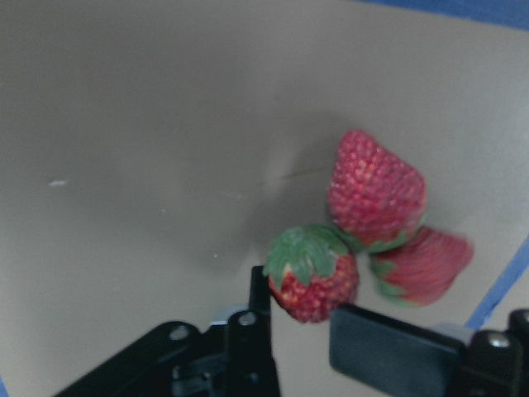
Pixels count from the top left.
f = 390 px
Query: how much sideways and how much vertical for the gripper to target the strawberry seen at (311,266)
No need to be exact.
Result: Roughly 0 inches to the right and 1 inch up.
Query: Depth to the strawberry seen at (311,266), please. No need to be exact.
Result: The camera is 5 inches from the strawberry seen at (311,266).
